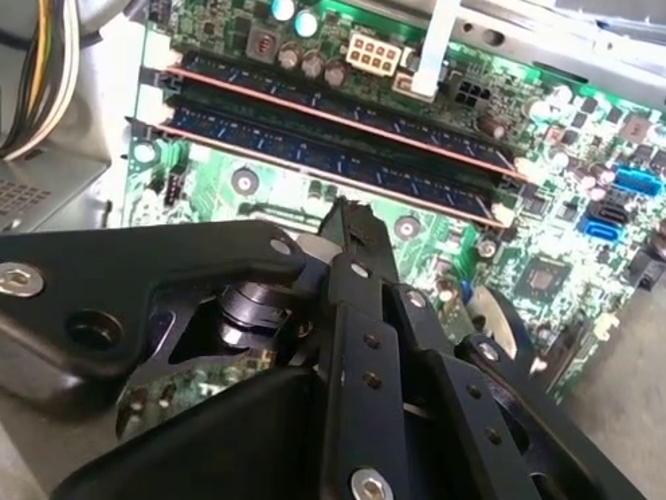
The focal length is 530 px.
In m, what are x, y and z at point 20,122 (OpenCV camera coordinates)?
(-0.122, -0.050, 0.208)

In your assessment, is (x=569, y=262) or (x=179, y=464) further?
(x=569, y=262)

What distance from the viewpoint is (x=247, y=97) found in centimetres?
20.4

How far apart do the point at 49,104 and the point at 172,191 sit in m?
0.057

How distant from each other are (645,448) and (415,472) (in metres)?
0.206

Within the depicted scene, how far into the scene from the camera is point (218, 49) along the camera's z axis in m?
0.204

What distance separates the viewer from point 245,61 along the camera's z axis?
20.4 cm

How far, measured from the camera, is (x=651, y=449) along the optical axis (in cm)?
22.7

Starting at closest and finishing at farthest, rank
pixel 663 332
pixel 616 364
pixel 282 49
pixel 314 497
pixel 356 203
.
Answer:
pixel 314 497
pixel 356 203
pixel 282 49
pixel 663 332
pixel 616 364

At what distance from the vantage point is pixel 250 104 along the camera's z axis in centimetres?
20.7

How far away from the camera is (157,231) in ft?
0.308

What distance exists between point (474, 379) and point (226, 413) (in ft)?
0.152

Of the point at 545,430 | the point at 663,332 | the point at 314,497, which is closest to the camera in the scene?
the point at 314,497

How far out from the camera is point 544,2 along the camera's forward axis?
8.31 inches

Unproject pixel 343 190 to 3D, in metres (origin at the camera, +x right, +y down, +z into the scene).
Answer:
(0.004, -0.026, 0.231)

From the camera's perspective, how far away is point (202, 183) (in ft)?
0.758

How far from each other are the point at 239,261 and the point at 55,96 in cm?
15.5

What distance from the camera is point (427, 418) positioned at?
3.59 inches

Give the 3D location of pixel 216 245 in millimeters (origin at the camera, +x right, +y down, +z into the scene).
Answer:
(-22, -1, 99)

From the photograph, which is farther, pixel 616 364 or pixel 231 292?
pixel 616 364

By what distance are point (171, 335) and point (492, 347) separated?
0.069 metres

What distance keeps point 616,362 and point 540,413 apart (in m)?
0.190

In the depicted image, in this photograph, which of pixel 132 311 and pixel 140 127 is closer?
pixel 132 311
